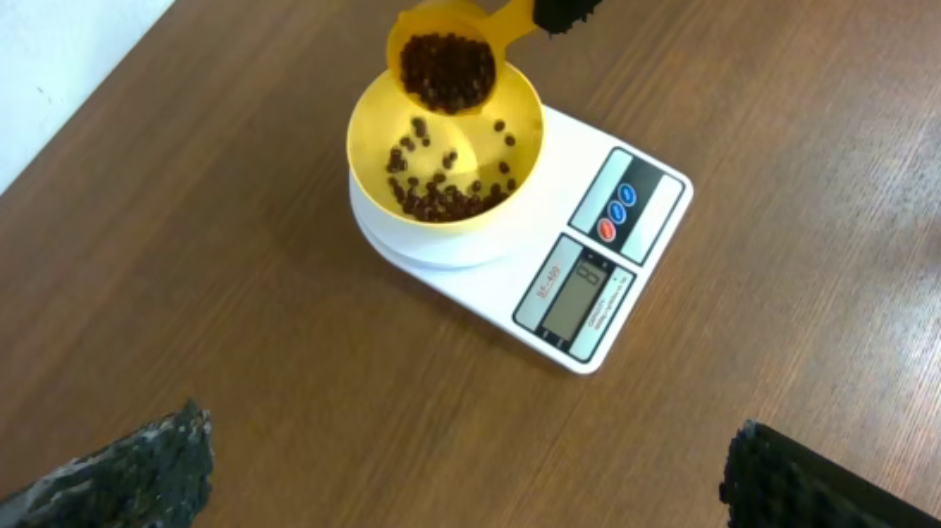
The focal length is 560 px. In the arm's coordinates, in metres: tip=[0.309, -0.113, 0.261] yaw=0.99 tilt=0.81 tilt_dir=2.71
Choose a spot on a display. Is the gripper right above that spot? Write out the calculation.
Display: at (563, 320)
Going straight down, the gripper lands at: (541, 452)
Error right in the image ≈ 0.016 m
Error up in the image ≈ 0.079 m
Image right, in the arm's axes = (cos(yaw), sin(yaw)) = (cos(0.99), sin(0.99)) = (0.549, 0.836)
Image up, in the arm's axes = (-sin(yaw), cos(yaw)) = (-0.836, 0.549)
Move = error right × image right + error up × image up = 0.016 × (0.549, 0.836) + 0.079 × (-0.836, 0.549) = (-0.057, 0.057) m
Target = tip + move = (0.309, -0.113) + (-0.057, 0.057) = (0.252, -0.056) m
Distance to move = √((-0.057)² + 0.057²) = 0.081 m
Lined up (within 0.02 m)? 0.081 ≥ 0.02, so no
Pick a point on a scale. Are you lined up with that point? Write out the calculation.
Scale: at (547, 270)
Going straight down, the gripper lands at: (541, 452)
Error right in the image ≈ 0.007 m
Error up in the image ≈ 0.111 m
Image right, in the arm's axes = (cos(yaw), sin(yaw)) = (cos(0.99), sin(0.99)) = (0.549, 0.836)
Image up, in the arm's axes = (-sin(yaw), cos(yaw)) = (-0.836, 0.549)
Move = error right × image right + error up × image up = 0.007 × (0.549, 0.836) + 0.111 × (-0.836, 0.549) = (-0.089, 0.067) m
Target = tip + move = (0.309, -0.113) + (-0.089, 0.067) = (0.220, -0.046) m
Distance to move = √((-0.089)² + 0.067²) = 0.111 m
Lined up (within 0.02 m)? 0.111 ≥ 0.02, so no
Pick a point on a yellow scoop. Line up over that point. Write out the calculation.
Yellow scoop: at (448, 16)
Going straight down, the gripper lands at: (541, 452)
Error right in the image ≈ -0.037 m
Error up in the image ≈ 0.211 m
Image right, in the arm's axes = (cos(yaw), sin(yaw)) = (cos(0.99), sin(0.99)) = (0.549, 0.836)
Image up, in the arm's axes = (-sin(yaw), cos(yaw)) = (-0.836, 0.549)
Move = error right × image right + error up × image up = -0.037 × (0.549, 0.836) + 0.211 × (-0.836, 0.549) = (-0.197, 0.085) m
Target = tip + move = (0.309, -0.113) + (-0.197, 0.085) = (0.112, -0.028) m
Distance to move = √((-0.197)² + 0.085²) = 0.215 m
Already lined up (within 0.02 m)? 0.215 ≥ 0.02, so no
